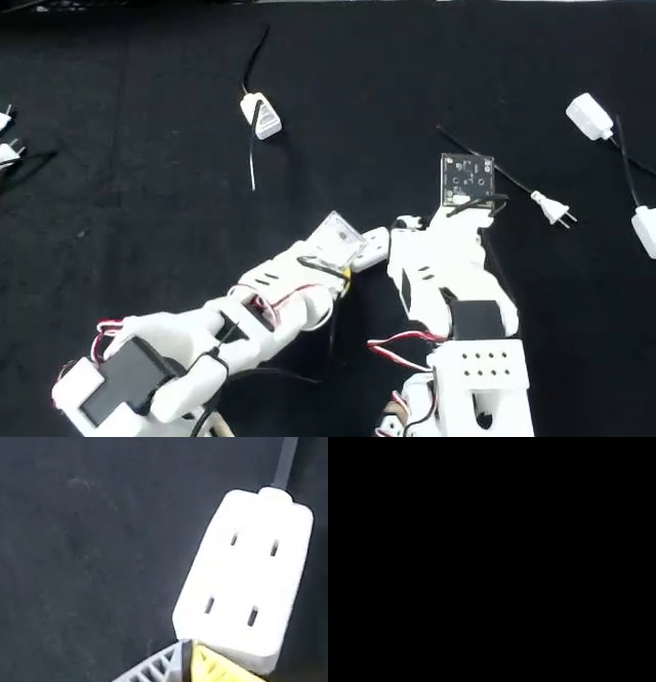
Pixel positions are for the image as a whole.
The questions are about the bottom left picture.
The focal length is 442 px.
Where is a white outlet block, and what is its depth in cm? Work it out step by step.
Location: (246, 578)
Edges: (196, 554), (297, 591)
Span in the image = √((297 - 196)² + (591 - 554)²) = 108 px
Physical span ≈ 3.3 cm
Distance from the camera = focal length · physical span / span in the image = 442 · 3.3 / 108 = 13.5 cm
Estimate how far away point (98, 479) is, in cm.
17.4
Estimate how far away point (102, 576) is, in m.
0.154
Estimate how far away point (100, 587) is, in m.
0.153
